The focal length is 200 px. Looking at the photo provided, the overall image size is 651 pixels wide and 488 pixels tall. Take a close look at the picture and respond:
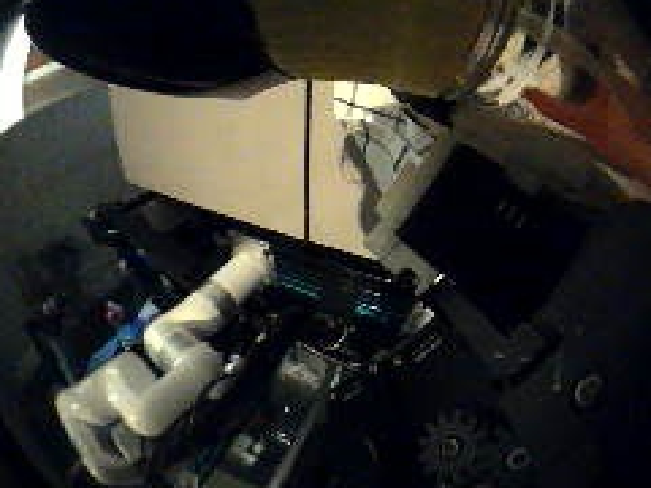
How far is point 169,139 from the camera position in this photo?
0.376 meters

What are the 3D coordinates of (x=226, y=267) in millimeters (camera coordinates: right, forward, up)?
(-228, 450, -57)

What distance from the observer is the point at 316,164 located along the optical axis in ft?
0.884

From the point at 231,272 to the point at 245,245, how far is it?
7.7 centimetres

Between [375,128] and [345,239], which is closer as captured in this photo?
[375,128]

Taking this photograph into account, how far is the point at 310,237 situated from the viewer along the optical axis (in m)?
0.338

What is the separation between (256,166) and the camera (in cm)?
31.0

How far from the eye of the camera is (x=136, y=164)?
1.668 ft

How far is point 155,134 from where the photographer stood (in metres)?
0.392

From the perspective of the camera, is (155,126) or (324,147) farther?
(155,126)

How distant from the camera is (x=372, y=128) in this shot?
7.35 inches

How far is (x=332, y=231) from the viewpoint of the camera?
1.040ft

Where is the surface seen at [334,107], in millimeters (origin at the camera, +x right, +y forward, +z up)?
(11, 205, 156)

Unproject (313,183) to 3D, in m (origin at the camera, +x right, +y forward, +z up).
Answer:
(-0.017, 0.286, 0.087)

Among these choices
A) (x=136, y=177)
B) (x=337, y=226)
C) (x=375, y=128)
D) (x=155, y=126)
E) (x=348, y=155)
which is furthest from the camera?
(x=136, y=177)

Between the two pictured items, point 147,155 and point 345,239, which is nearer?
point 345,239

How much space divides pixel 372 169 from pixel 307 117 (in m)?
0.110

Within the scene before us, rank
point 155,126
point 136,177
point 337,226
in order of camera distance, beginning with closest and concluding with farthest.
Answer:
point 337,226
point 155,126
point 136,177

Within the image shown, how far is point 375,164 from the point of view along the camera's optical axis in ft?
0.735

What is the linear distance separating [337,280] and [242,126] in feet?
1.133

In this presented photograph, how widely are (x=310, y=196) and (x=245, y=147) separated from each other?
0.139 meters

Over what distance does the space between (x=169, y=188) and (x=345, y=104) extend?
0.521m

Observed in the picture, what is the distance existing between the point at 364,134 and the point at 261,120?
162 millimetres
